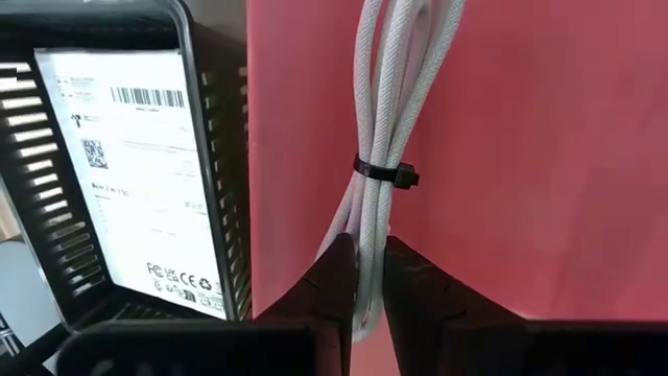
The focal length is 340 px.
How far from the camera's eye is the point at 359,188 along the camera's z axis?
0.103m

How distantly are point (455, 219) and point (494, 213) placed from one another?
1.4 cm

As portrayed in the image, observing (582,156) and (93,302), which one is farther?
(93,302)

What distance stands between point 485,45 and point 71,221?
0.657 feet

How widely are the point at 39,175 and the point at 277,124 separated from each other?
0.386 ft

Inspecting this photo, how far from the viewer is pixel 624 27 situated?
0.315 feet

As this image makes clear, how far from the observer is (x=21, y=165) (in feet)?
0.482

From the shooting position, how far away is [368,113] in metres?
0.102

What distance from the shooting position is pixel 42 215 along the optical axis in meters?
0.157

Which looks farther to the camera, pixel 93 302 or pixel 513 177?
pixel 93 302

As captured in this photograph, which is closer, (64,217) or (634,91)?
(634,91)

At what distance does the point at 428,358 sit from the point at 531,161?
0.082 meters

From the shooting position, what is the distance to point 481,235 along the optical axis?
0.130 metres

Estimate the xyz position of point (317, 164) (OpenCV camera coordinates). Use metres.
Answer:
(-0.007, -0.011, 0.131)

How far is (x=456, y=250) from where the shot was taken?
0.133m

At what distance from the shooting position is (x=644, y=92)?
99 millimetres

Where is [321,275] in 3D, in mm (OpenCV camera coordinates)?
(-3, 19, 76)
